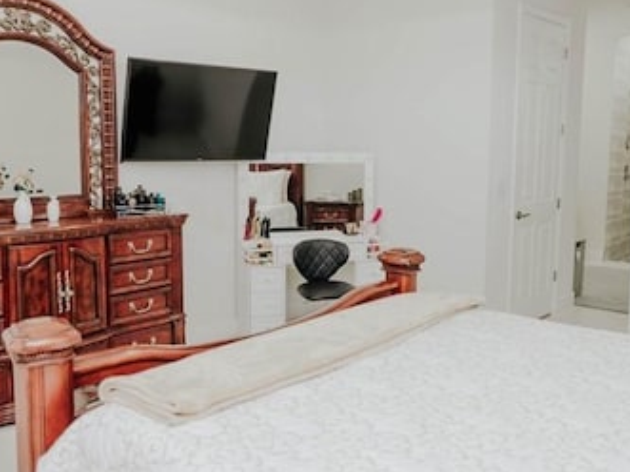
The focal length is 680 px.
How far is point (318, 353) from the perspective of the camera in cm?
203

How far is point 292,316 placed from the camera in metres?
4.70

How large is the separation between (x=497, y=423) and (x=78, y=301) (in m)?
2.40

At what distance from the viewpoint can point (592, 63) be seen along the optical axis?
7305mm

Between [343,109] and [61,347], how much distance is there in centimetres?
382

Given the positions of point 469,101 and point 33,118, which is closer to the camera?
point 33,118

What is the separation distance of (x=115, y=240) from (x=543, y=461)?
2.65m

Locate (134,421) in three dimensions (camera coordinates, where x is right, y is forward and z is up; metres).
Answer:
(-0.43, 1.62, -0.44)

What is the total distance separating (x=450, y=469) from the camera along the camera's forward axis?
1.42 m

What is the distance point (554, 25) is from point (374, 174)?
179 cm

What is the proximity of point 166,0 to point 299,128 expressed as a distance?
4.66 ft

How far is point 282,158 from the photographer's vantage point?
4752mm

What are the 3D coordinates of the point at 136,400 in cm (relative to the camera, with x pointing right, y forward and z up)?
(-44, 167, -40)

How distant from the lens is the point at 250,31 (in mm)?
4686

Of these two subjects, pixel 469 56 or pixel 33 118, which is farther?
pixel 469 56

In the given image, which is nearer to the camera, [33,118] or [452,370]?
[452,370]

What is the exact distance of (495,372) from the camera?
80.3 inches

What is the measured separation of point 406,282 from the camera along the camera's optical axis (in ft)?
9.60

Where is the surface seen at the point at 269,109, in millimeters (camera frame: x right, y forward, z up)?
(-318, 4658, 877)

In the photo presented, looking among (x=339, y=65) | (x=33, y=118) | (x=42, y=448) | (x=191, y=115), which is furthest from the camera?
(x=339, y=65)

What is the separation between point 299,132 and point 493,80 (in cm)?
148

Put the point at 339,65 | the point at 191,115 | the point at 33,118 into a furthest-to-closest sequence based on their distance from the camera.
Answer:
the point at 339,65
the point at 191,115
the point at 33,118

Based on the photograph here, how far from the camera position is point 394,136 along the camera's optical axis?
4.92m
